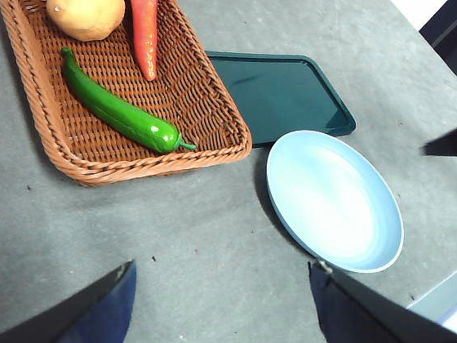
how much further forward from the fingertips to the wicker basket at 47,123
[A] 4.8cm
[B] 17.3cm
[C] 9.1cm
[B]
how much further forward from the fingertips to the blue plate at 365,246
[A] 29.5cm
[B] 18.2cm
[A]
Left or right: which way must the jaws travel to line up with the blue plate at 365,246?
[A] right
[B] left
[A]
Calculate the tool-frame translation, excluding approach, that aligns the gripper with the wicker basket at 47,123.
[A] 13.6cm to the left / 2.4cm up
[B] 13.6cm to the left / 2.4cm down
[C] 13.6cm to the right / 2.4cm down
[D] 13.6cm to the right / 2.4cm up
[A]
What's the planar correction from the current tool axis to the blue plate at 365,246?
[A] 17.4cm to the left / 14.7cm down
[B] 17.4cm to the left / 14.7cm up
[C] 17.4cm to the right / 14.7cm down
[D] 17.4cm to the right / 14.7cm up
[C]
